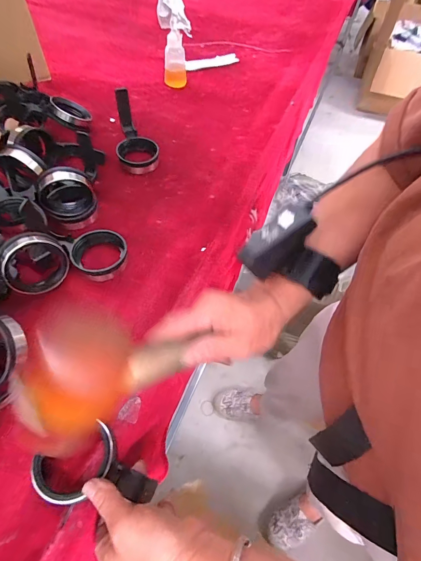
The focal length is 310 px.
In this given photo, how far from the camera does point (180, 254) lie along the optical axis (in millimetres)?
446

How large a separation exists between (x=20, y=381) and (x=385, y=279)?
34.0 cm

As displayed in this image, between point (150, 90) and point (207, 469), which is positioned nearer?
point (150, 90)

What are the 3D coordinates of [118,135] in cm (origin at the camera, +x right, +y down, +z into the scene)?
(-17.6, -27.6, 58.6)

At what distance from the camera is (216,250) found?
1.487 ft

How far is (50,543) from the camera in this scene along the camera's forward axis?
25.7 cm

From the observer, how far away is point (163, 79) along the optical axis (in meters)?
0.722

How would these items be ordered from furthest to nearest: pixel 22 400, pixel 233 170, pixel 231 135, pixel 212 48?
1. pixel 212 48
2. pixel 231 135
3. pixel 233 170
4. pixel 22 400

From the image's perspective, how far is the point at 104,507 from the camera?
9.92 inches

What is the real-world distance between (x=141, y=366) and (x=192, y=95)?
67.9cm

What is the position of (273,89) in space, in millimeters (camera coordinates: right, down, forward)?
(153, -465, 748)

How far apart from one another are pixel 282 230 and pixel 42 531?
32.6 centimetres

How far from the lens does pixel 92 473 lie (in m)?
0.288

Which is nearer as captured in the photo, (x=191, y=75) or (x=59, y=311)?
(x=59, y=311)

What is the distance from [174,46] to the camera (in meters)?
0.665

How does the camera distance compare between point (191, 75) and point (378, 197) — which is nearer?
point (378, 197)

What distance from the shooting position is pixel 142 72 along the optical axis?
0.737 meters

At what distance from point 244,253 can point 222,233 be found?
0.695ft

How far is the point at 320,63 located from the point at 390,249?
38.04 inches

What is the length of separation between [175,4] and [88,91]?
0.262 metres

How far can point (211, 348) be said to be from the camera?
25.3 centimetres

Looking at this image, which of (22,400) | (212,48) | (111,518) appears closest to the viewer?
(111,518)

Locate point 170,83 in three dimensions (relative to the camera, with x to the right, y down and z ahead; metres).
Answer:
(-0.094, -0.459, 0.716)
